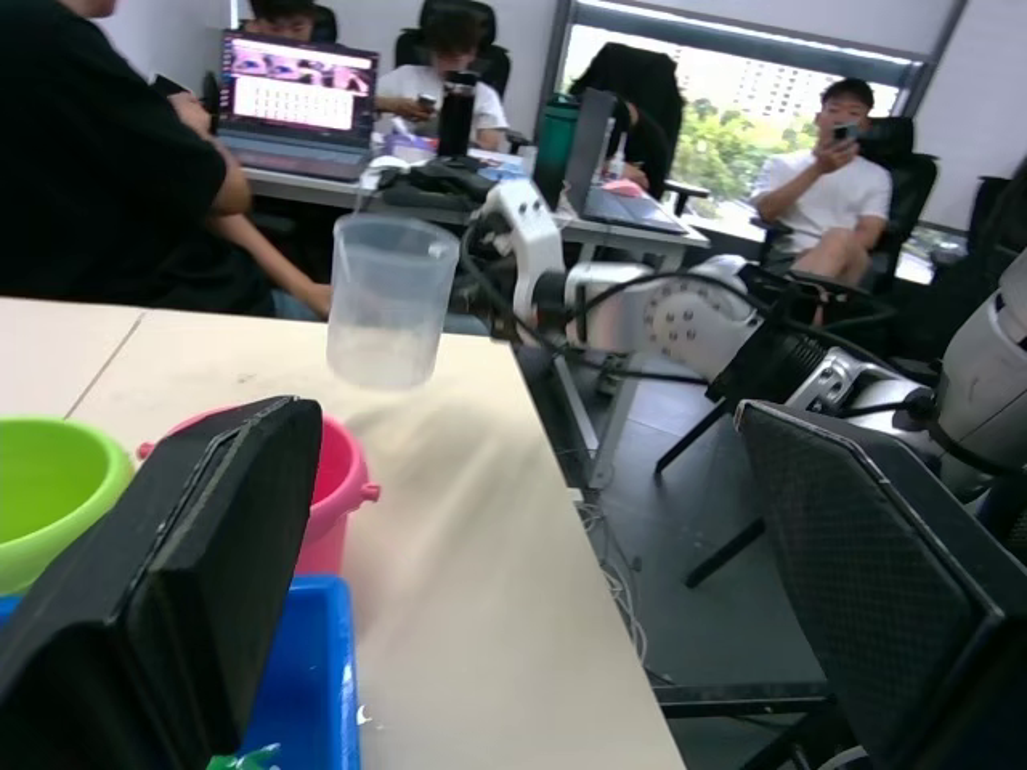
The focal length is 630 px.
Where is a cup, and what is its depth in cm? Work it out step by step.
Pixel: (397, 313)
Edge pixels: (333, 299), (447, 306)
Apparent span = √((447 − 333)² + (306 − 299)²) = 114 px
Actual span ≈ 8.1 cm
Distance = focal length × actual span ÷ apparent span = 630 × 8.1 ÷ 114 = 44.8 cm
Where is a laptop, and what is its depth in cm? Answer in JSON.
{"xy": [297, 100], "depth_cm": 126.0}
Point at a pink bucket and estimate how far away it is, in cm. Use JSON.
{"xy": [344, 488], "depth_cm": 28.4}
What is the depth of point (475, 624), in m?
0.364
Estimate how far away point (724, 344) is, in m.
0.377
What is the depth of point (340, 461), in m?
0.323
